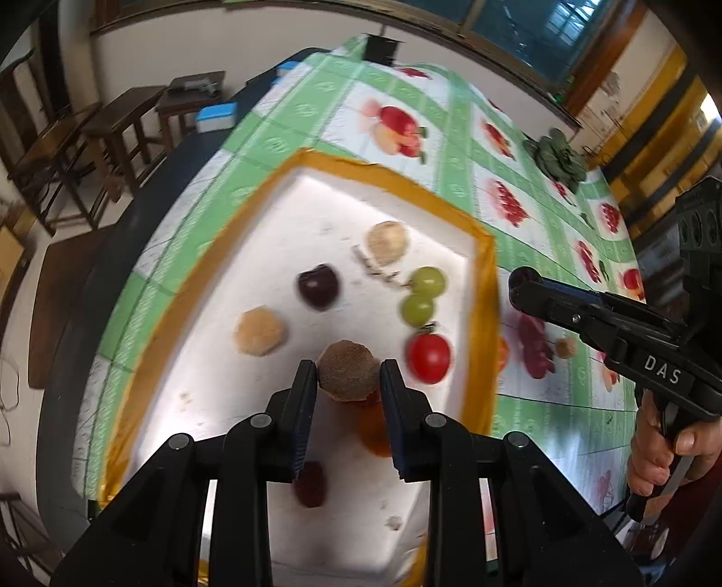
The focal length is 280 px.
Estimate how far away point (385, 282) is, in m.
0.213
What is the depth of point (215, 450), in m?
0.066
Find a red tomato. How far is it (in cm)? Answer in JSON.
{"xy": [429, 357], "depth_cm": 17.0}
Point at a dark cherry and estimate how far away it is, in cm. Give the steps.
Location: (317, 287)
Opposite edges: (301, 297), (340, 279)
Size in the image = sqrt((340 - 301)**2 + (297 - 279)**2) = 43 px
Real size ~ 2.8 cm
Depth = focal length * real size / size in the image = 280 * 2.8 / 43 = 18.2 cm
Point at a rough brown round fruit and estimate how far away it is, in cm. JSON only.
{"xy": [349, 377], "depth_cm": 11.7}
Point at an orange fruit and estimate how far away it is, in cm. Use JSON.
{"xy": [375, 434], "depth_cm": 14.1}
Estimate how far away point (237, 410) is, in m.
0.148
